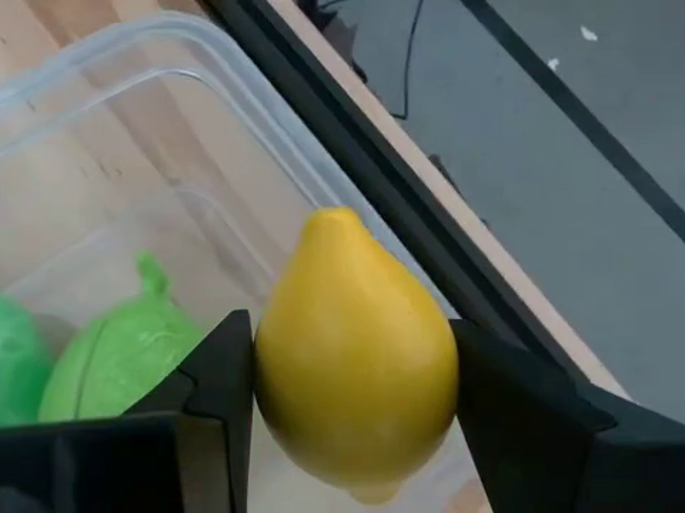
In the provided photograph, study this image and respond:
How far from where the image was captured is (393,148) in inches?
8.16

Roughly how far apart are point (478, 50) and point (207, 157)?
1.326m

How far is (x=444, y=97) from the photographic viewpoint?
1267mm

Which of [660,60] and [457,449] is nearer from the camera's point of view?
[457,449]

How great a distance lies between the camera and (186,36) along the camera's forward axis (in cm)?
14.8

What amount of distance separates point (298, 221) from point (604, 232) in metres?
1.273

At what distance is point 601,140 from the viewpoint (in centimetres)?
135.2

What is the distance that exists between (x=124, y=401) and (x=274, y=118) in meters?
0.100

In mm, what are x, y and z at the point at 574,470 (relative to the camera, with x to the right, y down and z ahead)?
(34, 32, 70)

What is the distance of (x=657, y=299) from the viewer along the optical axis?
1.245 metres

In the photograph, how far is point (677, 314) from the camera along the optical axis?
1247 millimetres

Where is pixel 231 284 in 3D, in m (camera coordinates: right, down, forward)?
(-0.047, 0.012, 0.195)

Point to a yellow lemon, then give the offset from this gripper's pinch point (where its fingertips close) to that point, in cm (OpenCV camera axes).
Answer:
[357, 346], offset (-0.1, -0.3, -2.4)

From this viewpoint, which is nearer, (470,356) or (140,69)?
(470,356)

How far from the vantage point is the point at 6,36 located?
0.205 meters

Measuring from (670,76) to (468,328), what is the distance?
1776 millimetres

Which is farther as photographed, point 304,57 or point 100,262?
point 304,57

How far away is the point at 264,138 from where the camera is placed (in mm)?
156
